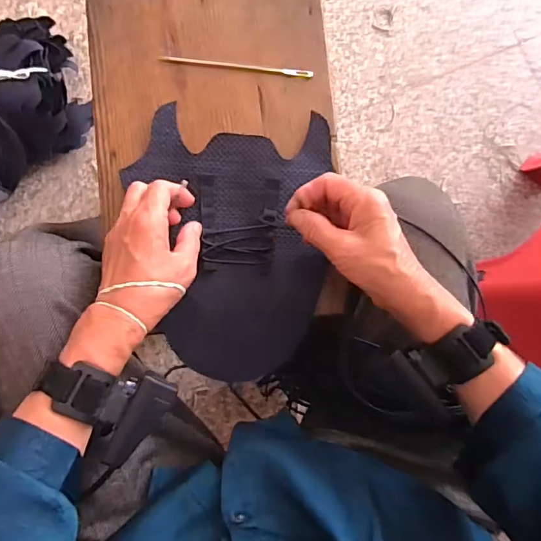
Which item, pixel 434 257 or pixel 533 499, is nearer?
pixel 533 499

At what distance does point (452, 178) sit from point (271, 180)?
1.938ft

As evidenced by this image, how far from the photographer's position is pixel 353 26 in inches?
35.71

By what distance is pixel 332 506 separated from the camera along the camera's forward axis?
1.153 ft

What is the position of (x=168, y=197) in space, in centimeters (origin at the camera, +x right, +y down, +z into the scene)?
(-8.6, -6.1, 39.1)

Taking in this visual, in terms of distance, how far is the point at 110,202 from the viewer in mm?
433

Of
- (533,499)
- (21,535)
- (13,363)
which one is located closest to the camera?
(21,535)

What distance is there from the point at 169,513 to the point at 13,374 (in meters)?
0.166

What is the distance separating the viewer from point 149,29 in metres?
0.448

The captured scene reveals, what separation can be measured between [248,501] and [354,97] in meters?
0.765

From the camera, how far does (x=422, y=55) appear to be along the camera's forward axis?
0.910m

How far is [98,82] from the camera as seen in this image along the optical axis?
44.1 cm

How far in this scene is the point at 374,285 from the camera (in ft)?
1.153

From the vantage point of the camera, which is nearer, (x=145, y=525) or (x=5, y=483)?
(x=5, y=483)

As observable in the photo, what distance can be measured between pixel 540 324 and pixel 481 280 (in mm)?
83

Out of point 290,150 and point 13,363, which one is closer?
point 13,363

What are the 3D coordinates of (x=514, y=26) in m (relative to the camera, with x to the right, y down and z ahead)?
(0.490, -0.491, 0.929)

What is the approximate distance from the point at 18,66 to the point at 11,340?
1.885 ft

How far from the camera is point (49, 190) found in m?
0.832

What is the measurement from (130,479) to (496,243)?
30.37 inches

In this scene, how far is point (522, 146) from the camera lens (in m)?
0.915

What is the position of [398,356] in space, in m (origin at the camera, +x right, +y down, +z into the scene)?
(0.098, 0.066, 0.359)

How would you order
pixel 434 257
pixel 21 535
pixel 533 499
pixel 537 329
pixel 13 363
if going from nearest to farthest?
pixel 21 535 → pixel 533 499 → pixel 13 363 → pixel 434 257 → pixel 537 329
